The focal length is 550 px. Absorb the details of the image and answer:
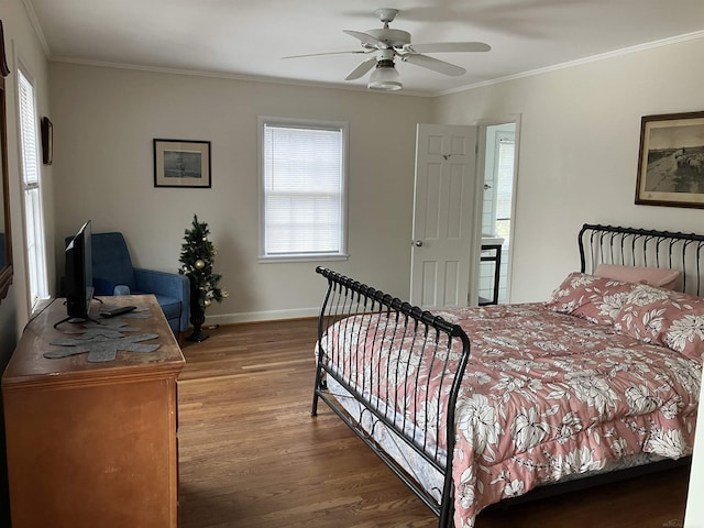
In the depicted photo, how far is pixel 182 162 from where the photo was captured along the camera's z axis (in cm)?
538

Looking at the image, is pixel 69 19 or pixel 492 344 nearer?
pixel 492 344

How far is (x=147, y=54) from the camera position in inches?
180

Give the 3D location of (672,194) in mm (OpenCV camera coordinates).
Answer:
(2183, -476, 3754)

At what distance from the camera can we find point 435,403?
7.79ft

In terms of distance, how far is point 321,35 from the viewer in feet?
12.5

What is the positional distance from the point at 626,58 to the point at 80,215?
15.6ft

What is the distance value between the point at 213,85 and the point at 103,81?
0.98 metres

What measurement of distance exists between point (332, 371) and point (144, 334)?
1.51m

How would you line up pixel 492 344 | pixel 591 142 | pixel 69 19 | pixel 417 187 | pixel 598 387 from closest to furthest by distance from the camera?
pixel 598 387 < pixel 492 344 < pixel 69 19 < pixel 591 142 < pixel 417 187

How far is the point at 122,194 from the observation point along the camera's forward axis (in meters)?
5.20

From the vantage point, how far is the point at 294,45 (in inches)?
162

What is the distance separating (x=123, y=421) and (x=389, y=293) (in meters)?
4.83

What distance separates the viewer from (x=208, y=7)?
325 cm

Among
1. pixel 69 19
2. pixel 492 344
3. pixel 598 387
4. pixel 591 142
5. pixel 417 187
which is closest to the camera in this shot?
pixel 598 387

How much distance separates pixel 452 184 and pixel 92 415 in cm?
438

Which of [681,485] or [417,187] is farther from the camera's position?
[417,187]

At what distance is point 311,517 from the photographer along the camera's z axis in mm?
2527

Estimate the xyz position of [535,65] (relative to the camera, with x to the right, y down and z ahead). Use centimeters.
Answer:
(155, -168, 465)

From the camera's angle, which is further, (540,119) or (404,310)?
(540,119)

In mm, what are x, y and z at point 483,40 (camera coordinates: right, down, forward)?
(924, -1573, 3873)

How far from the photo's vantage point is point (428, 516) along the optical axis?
2.56 m

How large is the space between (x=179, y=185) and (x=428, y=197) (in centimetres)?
244
